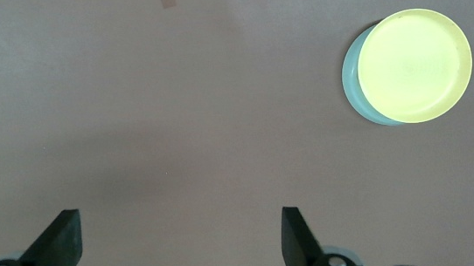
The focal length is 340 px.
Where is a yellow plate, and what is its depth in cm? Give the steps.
Location: (413, 66)
Opposite edges: (374, 106), (455, 24)
Size in pixels = sqrt((455 - 374)^2 + (106 - 24)^2) = 115 px
True size ≈ 17.6 cm
Distance = focal length * true size / size in pixels = 340 * 17.6 / 115 = 52.0 cm
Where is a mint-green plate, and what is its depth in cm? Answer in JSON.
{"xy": [350, 79], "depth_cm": 56.6}
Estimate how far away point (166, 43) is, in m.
0.578
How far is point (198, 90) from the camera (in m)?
0.586
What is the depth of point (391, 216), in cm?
60.4
